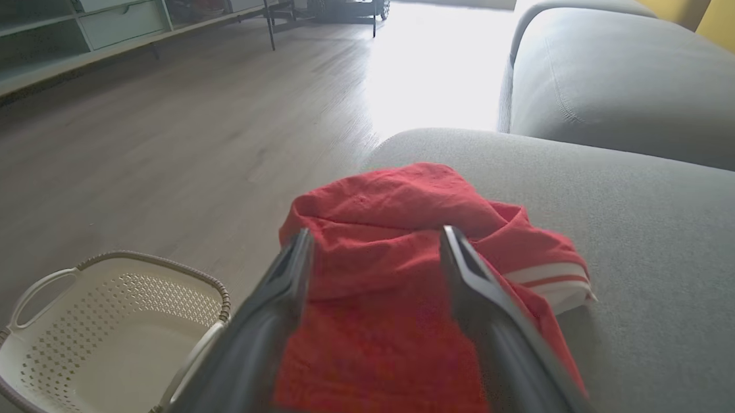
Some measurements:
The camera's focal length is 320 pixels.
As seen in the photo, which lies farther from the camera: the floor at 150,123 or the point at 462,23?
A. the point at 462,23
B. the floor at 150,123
A
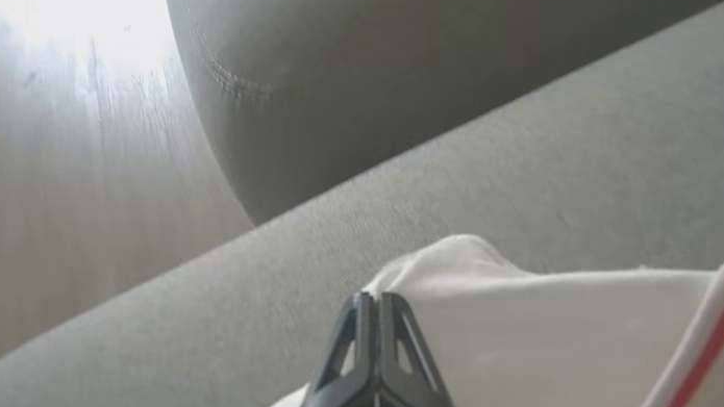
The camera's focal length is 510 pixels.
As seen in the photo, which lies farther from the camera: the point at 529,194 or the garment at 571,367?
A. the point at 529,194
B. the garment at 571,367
A
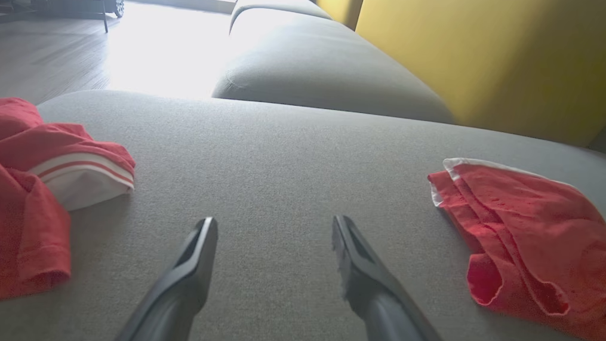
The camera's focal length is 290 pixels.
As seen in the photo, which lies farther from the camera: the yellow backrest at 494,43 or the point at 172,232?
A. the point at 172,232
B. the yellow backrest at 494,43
B
